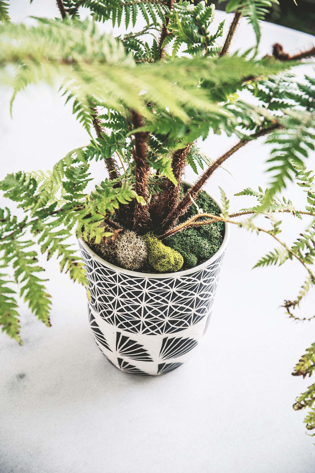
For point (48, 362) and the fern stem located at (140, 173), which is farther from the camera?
point (48, 362)
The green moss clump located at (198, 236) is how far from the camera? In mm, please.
436
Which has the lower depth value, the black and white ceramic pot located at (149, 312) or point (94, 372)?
black and white ceramic pot located at (149, 312)
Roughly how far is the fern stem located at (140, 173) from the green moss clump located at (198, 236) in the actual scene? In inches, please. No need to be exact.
5
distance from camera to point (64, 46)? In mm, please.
237
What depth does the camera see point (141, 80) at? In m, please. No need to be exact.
0.23
